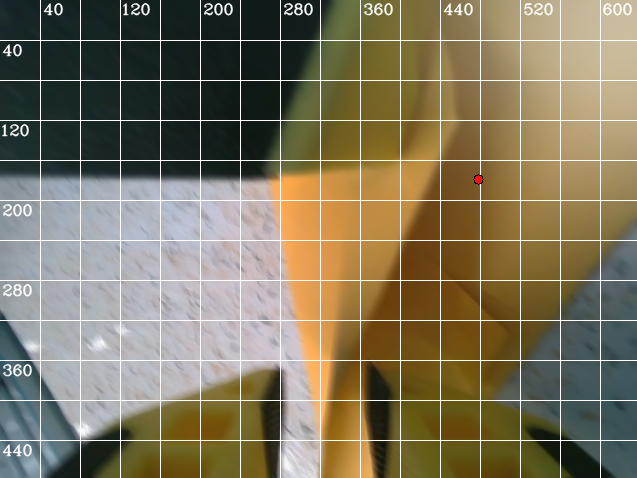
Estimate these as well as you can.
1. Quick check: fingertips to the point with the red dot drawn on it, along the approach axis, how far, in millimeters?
24 mm
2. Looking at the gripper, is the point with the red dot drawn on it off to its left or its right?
Right
